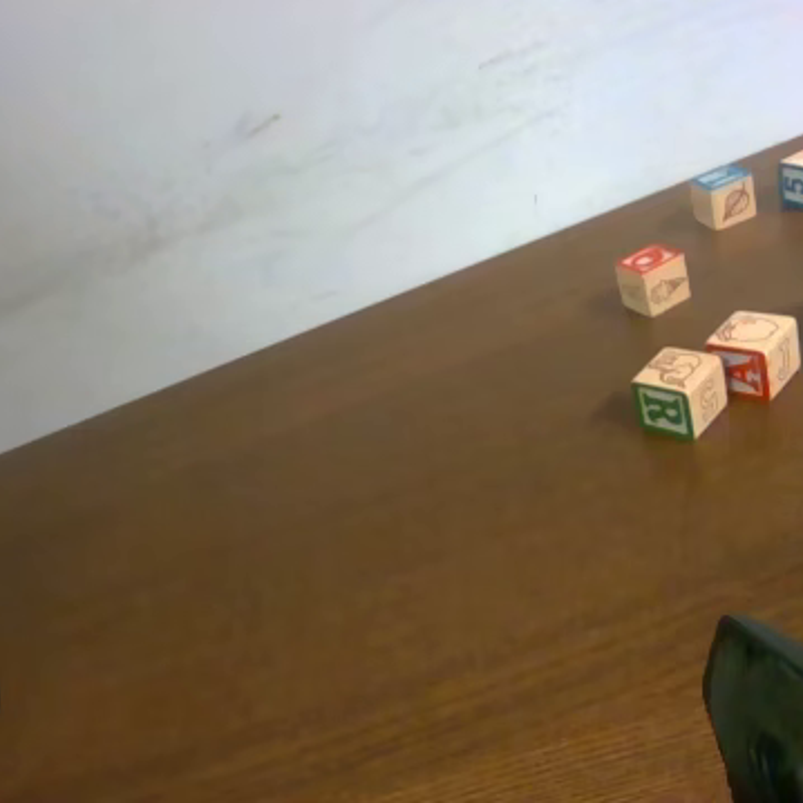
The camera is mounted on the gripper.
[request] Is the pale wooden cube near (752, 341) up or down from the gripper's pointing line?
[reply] Shift down.
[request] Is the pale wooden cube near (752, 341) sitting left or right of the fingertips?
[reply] From what I can see, right.
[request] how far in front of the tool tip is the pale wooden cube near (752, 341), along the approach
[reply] 0.249 m in the pointing direction.
